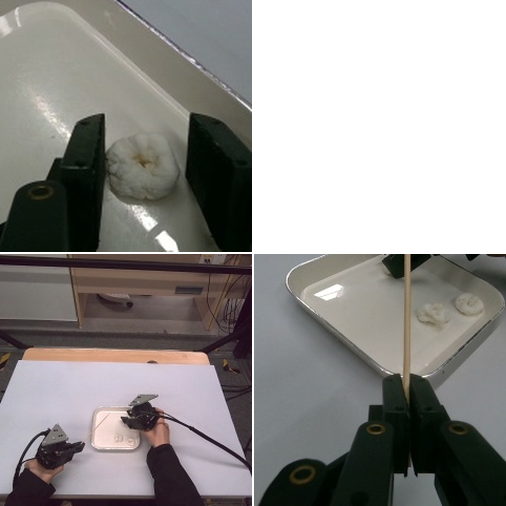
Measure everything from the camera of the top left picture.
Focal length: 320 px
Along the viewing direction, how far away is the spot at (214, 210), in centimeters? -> I'd estimate 7.7 cm.
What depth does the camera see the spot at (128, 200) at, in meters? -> Looks like 0.107 m.
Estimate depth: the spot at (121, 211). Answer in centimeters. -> Around 10.6 cm.
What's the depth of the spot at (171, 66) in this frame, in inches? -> Depth: 4.7 in.
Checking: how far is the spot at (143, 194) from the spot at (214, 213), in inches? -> That's roughly 1.2 in.
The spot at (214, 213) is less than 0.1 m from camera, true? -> Yes.
